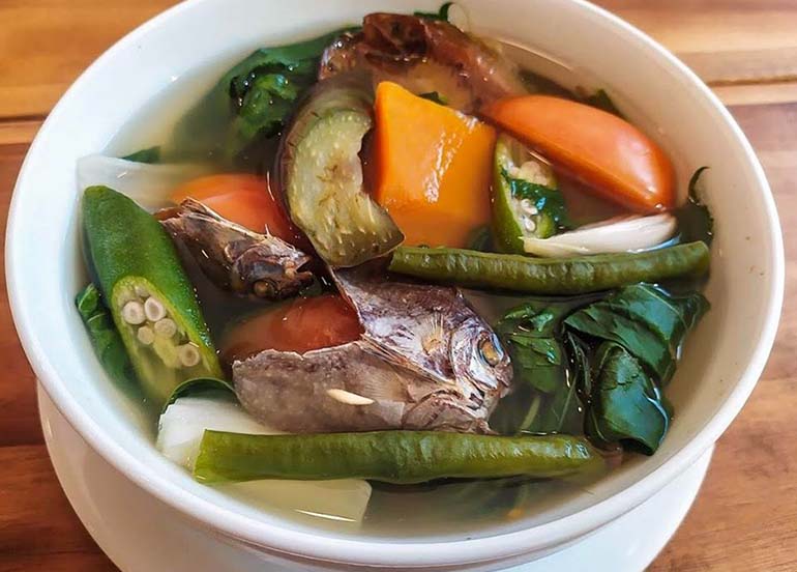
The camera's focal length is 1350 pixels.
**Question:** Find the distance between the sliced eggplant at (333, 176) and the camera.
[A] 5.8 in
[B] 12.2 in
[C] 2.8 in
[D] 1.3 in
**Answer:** B

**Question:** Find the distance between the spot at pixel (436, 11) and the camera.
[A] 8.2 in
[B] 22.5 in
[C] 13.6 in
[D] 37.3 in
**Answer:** C

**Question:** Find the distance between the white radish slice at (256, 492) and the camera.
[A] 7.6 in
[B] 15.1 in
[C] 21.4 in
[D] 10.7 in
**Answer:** D

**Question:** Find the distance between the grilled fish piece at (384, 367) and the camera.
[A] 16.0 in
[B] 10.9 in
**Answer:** B

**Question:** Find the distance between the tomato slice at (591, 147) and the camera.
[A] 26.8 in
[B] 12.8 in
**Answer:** B

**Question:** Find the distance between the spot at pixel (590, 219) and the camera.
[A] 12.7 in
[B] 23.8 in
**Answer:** A

